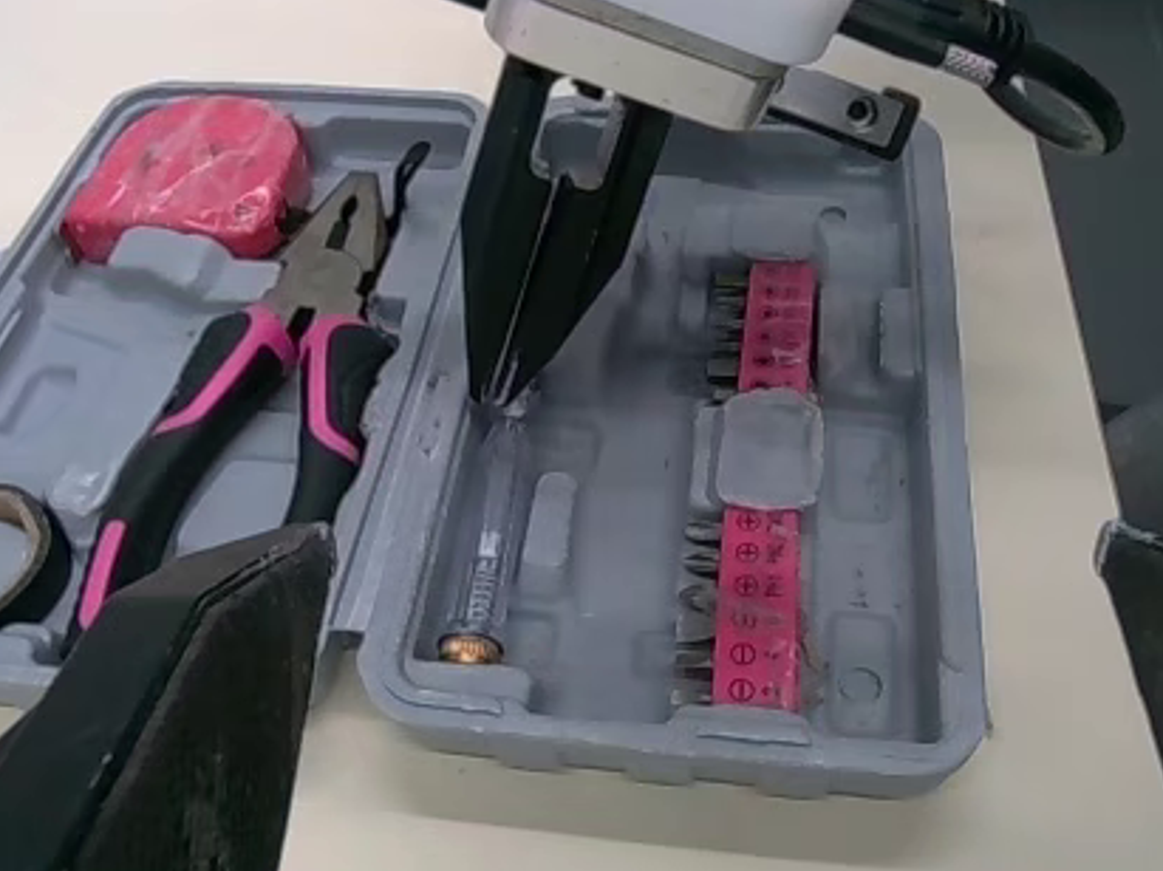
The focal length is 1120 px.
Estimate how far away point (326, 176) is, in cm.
33.9
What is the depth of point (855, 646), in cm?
23.0
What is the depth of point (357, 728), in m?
0.228
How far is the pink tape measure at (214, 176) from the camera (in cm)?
32.1
